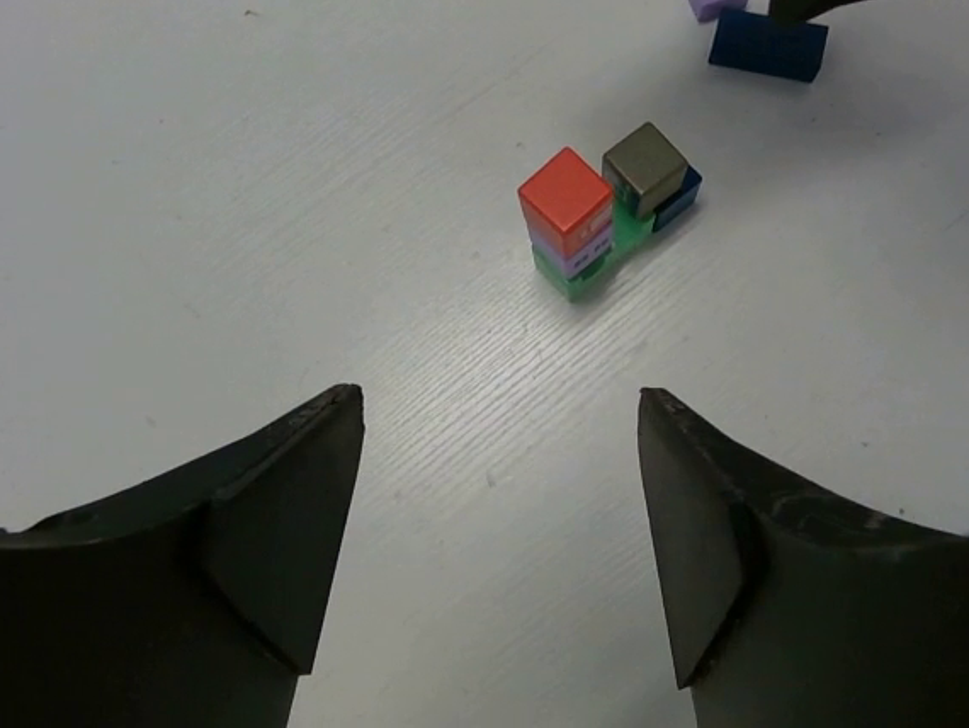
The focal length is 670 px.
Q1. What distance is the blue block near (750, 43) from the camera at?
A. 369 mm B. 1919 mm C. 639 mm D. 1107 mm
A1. A. 369 mm

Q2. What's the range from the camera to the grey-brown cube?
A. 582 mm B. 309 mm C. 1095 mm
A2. B. 309 mm

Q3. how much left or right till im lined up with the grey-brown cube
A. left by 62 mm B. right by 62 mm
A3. B. right by 62 mm

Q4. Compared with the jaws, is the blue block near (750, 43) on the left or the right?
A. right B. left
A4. A. right

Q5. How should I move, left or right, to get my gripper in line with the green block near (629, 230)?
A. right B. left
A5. A. right

